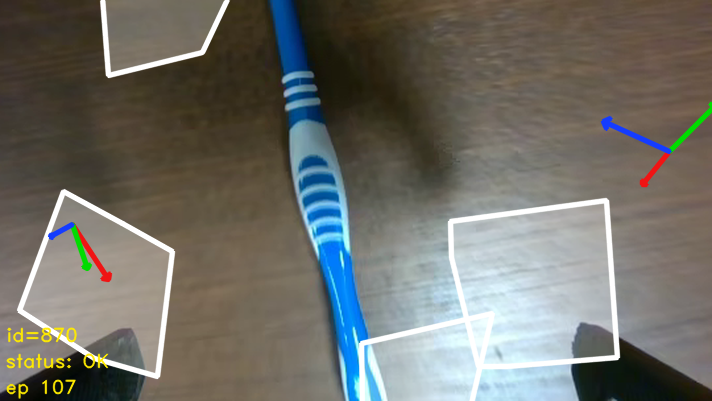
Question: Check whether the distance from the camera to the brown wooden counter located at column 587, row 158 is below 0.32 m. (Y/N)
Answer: Y

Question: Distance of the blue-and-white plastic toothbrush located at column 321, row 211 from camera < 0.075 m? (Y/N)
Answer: N

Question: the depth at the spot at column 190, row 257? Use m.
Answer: 0.130 m

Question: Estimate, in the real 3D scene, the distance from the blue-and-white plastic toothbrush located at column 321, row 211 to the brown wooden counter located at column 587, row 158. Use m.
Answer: 0.083 m

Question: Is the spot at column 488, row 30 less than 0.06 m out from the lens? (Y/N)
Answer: N

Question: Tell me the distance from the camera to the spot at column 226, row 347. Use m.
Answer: 0.140 m

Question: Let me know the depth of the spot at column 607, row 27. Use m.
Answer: 0.121 m

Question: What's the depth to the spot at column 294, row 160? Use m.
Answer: 0.119 m

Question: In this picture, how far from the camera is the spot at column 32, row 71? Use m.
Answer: 0.111 m

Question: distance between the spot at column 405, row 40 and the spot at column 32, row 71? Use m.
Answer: 0.101 m

